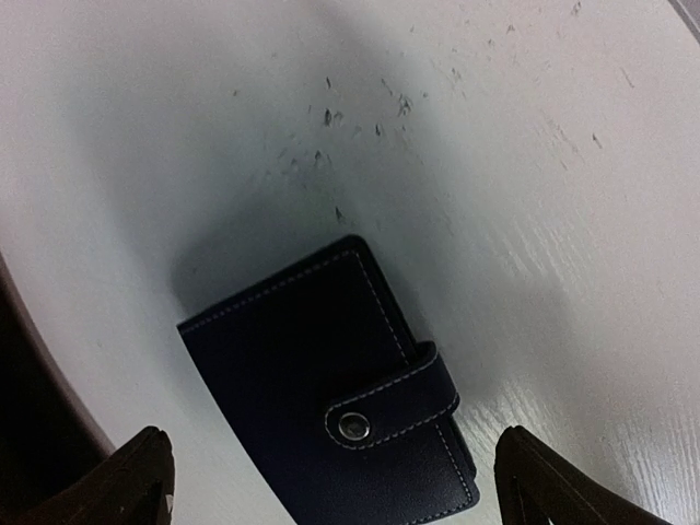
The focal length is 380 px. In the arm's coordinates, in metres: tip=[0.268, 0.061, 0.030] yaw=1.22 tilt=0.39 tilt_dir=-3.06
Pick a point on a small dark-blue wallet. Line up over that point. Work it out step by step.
Small dark-blue wallet: at (339, 405)
Spot straight below the gripper: (358, 423)
Gap right in the image ≈ -0.006 m
Gap up in the image ≈ 0.006 m
Image right, in the arm's axes = (cos(yaw), sin(yaw)) = (cos(1.22), sin(1.22)) = (0.344, 0.939)
Image up, in the arm's axes = (-sin(yaw), cos(yaw)) = (-0.939, 0.344)
Move = gap right · image right + gap up · image up = -0.006 · (0.344, 0.939) + 0.006 · (-0.939, 0.344) = (-0.008, -0.004) m
Target = tip + move = (0.268, 0.061) + (-0.008, -0.004) = (0.260, 0.057) m
Distance to move = √((-0.008)² + (-0.004)²) = 0.009 m
Lined up before the move (within 0.02 m)? 0.009 < 0.02, so yes
